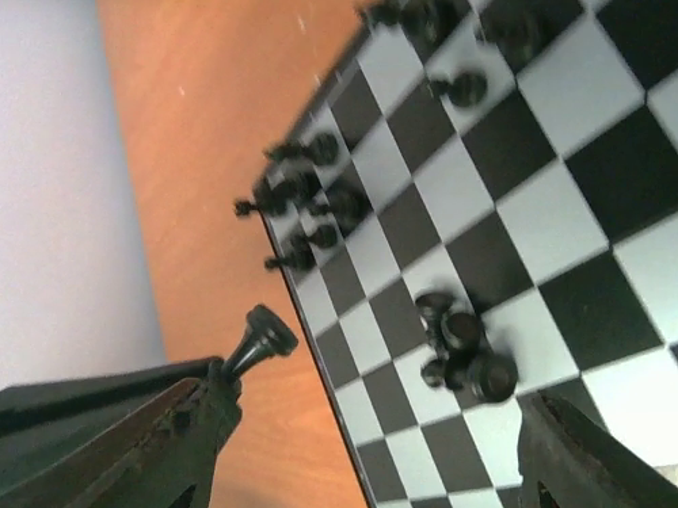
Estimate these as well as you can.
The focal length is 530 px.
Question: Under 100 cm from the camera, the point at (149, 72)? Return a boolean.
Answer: true

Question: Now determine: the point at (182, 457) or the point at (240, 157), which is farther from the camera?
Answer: the point at (240, 157)

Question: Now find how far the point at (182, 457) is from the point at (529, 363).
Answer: 14.4 cm

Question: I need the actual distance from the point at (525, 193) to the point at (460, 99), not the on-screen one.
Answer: 4.2 cm

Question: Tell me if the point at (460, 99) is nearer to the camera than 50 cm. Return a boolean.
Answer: true

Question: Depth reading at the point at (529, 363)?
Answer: 19.1 cm

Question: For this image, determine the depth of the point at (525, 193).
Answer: 18.0 cm

